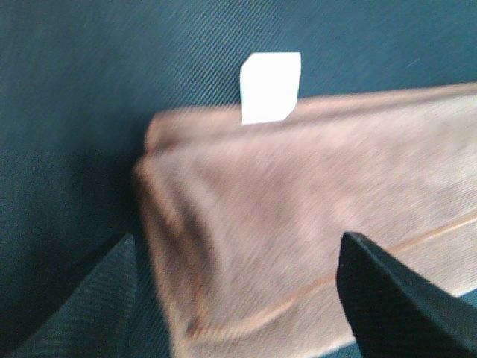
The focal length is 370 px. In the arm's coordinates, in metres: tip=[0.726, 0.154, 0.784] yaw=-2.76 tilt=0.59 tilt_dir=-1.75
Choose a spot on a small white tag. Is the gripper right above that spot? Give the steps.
Small white tag: at (269, 74)
Where the gripper would land: (195, 243)
Error right in the image ≈ 0.039 m
Error up in the image ≈ 0.089 m
Image right, in the arm's axes = (cos(yaw), sin(yaw)) = (cos(-2.76), sin(-2.76)) = (-0.928, -0.372)
Image up, in the arm's axes = (-sin(yaw), cos(yaw)) = (0.372, -0.928)
Move = error right × image right + error up × image up = 0.039 × (-0.928, -0.372) + 0.089 × (0.372, -0.928) = (-0.003, -0.097) m
Goal = tip + move = (0.726, 0.154) + (-0.003, -0.097) = (0.723, 0.057) m
Distance to move = √((-0.003)² + (-0.097)²) = 0.097 m
Lined up (within 0.02 m)? 0.097 ≥ 0.02, so no
